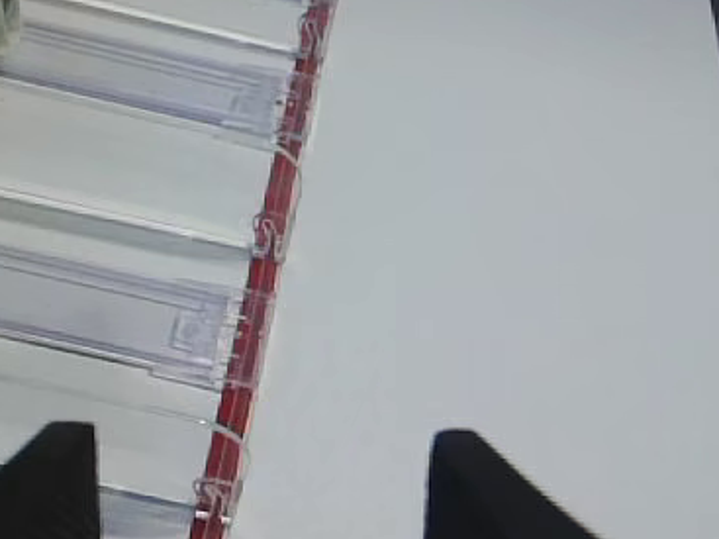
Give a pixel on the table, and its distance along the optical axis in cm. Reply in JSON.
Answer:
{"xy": [526, 212], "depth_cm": 40.4}

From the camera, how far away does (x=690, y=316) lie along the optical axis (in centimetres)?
38.9

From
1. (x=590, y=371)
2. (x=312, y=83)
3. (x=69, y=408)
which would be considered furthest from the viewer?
(x=312, y=83)

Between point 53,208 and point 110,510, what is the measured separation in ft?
0.42

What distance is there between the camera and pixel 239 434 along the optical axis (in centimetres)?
30.6

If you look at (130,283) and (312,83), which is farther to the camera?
(312,83)

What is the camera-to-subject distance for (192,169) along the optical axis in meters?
0.38

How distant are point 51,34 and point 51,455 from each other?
0.35 metres

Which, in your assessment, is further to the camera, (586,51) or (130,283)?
(586,51)

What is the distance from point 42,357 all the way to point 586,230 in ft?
0.74

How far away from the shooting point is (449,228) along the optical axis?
0.39m

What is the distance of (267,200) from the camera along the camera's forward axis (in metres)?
0.38

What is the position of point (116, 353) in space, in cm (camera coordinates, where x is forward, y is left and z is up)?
(32.1, 8.3, -2.9)

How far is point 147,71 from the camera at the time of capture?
410mm

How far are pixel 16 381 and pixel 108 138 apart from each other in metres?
0.12

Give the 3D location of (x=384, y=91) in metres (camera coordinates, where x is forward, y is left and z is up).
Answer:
(0.431, -0.011, 0.080)

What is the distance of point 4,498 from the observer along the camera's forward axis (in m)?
0.09

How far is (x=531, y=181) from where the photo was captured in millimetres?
416
